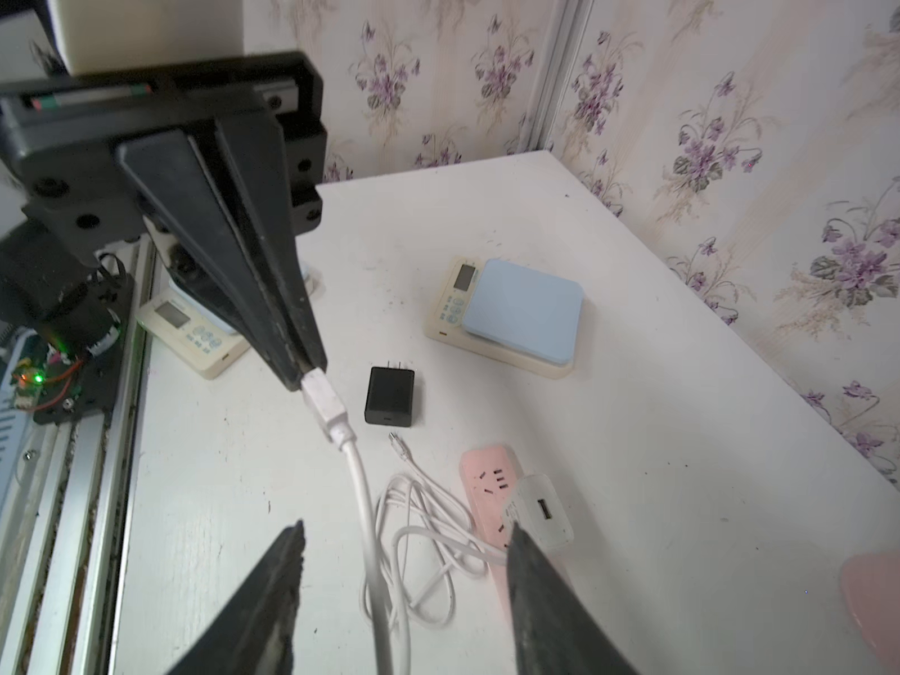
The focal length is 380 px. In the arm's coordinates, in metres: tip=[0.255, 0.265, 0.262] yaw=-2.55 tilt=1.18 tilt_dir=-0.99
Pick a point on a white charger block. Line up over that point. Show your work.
White charger block: at (544, 511)
Spot straight below the gripper: (386, 641)
Offset right in the image ≈ 0.106 m
Offset up in the image ≈ 0.063 m
Image right, in the arm's axes = (cos(yaw), sin(yaw)) = (cos(-2.55), sin(-2.55)) = (-0.830, -0.558)
Image up, in the arm's axes = (-sin(yaw), cos(yaw)) = (0.558, -0.830)
Move = offset right * image right + offset up * image up = 0.106 * (-0.830, -0.558) + 0.063 * (0.558, -0.830) = (-0.053, -0.111) m
Target = tip + move = (0.255, 0.265) + (-0.053, -0.111) = (0.202, 0.154) m
Length of the move = sqrt((-0.053)^2 + (-0.111)^2) = 0.123 m
Lined up before moving (within 0.02 m)? 0.123 >= 0.02, so no
